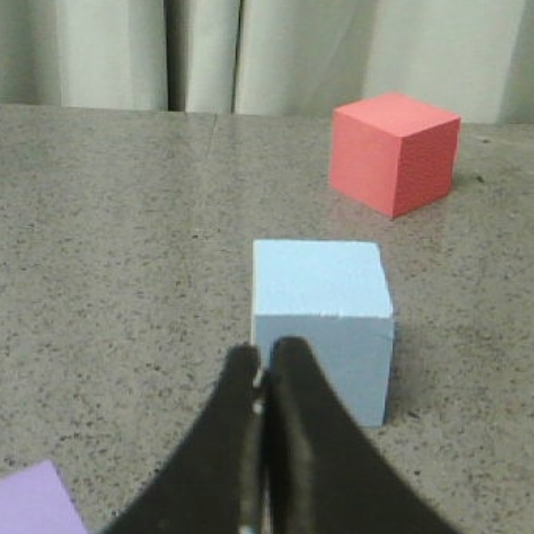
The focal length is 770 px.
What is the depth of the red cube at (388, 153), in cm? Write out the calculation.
Real span ≈ 8.4 cm
Endpoints: (331, 150), (455, 158)
Span in pixels = √((455 − 331)² + (158 − 150)²) = 124 px
Distance from the camera = focal length × real span / span in pixels = 770 × 8.4 / 124 = 52.2 cm
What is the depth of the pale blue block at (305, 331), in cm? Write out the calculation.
Real span ≈ 5.9 cm
Endpoints: (252, 331), (393, 333)
Span in pixels = √((393 − 252)² + (333 − 331)²) = 141 px
Distance from the camera = focal length × real span / span in pixels = 770 × 5.9 / 141 = 32.2 cm
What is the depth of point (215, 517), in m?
0.070
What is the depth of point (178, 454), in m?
0.082
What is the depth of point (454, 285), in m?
0.446
